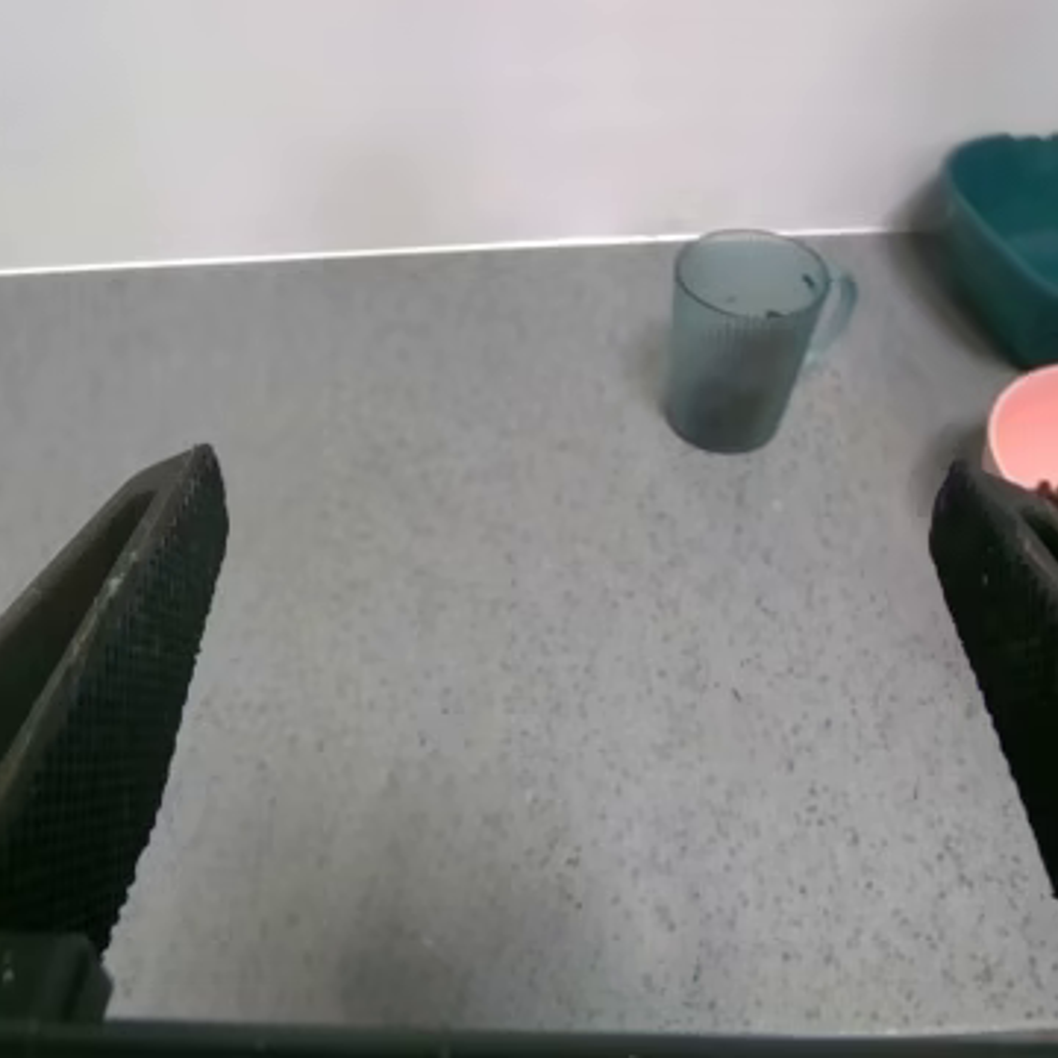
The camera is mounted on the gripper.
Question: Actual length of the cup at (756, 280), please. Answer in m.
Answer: 0.123m

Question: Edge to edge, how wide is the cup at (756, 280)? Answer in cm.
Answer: 8.4cm

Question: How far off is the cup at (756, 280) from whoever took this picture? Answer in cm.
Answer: 55.6cm

